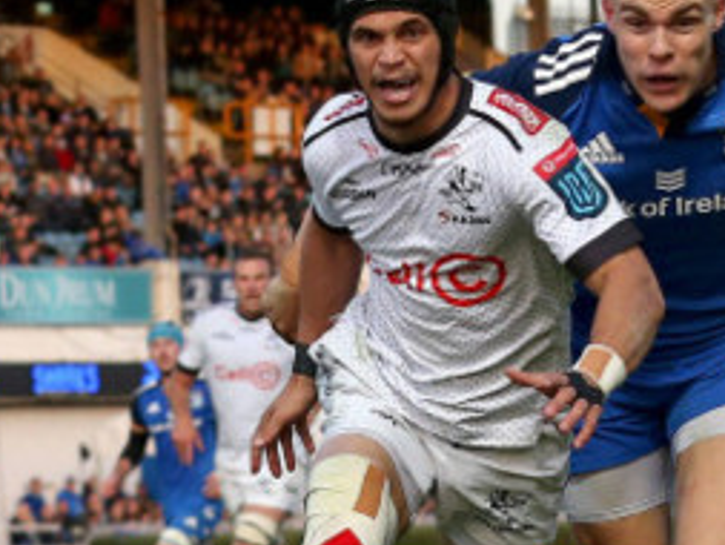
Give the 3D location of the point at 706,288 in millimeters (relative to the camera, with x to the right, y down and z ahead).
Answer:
(911, 41, 8523)

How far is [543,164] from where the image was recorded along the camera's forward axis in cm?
769

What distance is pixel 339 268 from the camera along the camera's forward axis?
8.34m

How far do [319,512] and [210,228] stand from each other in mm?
40727

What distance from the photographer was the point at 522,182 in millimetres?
7687

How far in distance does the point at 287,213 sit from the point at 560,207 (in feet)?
138

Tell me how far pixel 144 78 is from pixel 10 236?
114 inches

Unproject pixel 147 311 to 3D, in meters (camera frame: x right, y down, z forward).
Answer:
(-2.96, 0.54, 44.82)

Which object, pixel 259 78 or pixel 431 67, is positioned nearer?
pixel 431 67

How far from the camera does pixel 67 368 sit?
44614 mm

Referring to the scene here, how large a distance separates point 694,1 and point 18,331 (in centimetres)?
3636

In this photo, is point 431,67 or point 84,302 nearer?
point 431,67

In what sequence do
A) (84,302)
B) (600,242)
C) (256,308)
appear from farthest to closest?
(84,302) → (256,308) → (600,242)

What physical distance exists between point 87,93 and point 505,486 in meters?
42.8

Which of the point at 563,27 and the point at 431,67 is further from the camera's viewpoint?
the point at 563,27

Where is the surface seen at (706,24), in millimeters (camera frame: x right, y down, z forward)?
(871, -629, 8160)

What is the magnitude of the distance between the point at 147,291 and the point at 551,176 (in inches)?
1465

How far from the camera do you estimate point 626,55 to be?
822cm

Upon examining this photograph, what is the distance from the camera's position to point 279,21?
54.4 metres

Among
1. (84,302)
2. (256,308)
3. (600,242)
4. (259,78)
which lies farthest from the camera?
(259,78)

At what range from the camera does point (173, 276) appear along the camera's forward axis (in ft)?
147

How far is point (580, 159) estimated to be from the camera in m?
7.75

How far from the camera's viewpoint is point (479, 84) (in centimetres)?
800
